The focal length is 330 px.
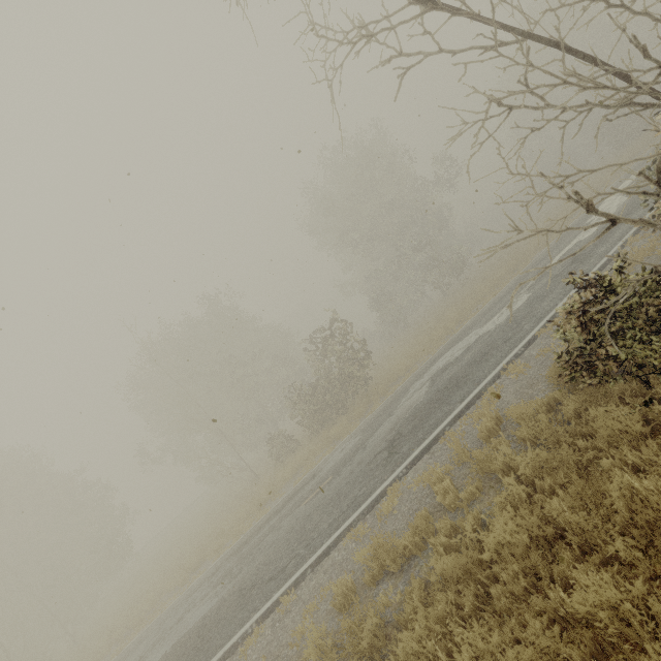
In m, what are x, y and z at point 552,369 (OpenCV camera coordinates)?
(4.63, 0.81, 6.90)

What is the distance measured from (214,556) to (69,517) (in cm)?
1914

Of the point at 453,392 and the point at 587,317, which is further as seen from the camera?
the point at 453,392

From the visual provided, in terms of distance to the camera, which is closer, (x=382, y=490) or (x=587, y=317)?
(x=587, y=317)

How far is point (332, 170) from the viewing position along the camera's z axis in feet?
107

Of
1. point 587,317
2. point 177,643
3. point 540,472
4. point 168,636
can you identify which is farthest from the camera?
point 168,636

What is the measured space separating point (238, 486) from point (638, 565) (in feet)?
100

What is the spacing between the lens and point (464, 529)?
5363 millimetres

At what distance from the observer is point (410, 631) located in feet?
14.7

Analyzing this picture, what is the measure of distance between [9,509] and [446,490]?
3245 centimetres

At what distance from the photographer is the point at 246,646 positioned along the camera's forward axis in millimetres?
7223

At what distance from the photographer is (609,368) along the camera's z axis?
516 cm

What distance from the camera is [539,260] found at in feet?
56.3

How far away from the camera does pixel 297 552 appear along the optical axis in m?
9.01

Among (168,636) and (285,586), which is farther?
(168,636)

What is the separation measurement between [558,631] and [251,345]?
31.0 metres

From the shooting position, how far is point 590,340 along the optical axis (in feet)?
16.2

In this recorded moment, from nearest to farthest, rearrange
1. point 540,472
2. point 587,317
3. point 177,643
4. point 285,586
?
point 587,317 < point 540,472 < point 285,586 < point 177,643

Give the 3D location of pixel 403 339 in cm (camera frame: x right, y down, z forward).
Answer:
(673, 81, 3055)
